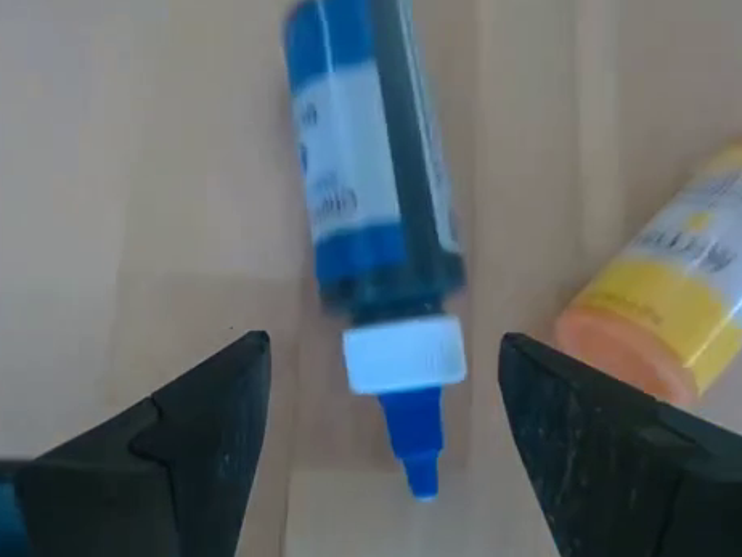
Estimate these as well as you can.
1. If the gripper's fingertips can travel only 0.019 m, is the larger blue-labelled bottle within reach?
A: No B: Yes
A
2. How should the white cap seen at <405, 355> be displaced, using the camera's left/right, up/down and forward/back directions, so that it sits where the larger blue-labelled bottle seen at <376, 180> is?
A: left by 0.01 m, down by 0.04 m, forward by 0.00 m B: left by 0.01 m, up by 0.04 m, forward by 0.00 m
B
